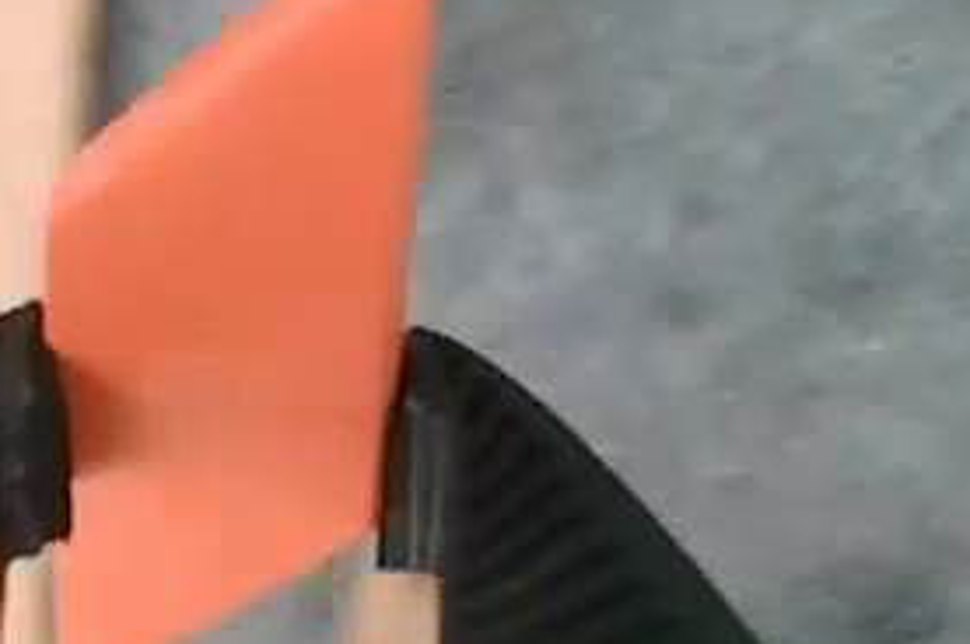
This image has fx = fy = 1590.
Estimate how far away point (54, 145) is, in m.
0.168
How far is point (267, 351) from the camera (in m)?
0.118
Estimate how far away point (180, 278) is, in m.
0.116
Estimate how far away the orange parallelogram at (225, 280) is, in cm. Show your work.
Physical size ≈ 2.6 cm
Endpoints: (47, 260), (405, 302)
Apparent size = √((405 − 47)² + (302 − 260)²) = 360 px
Depth = focal length × physical size ÷ apparent size = 1590 × 2.6 ÷ 360 = 11.5 cm
